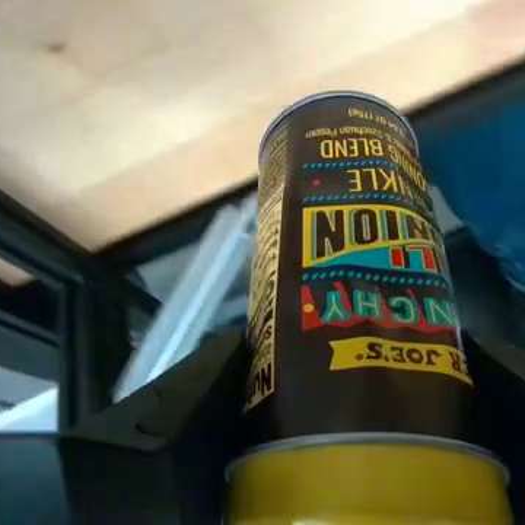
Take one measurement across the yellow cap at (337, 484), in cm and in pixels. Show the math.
Physical span ≈ 4.3 cm
Edge pixels: (231, 484), (505, 484)
Span in the image = 505 − 231 = 274 px
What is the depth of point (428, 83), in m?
0.250
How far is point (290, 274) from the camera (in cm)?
9.0
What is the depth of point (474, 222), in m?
0.562
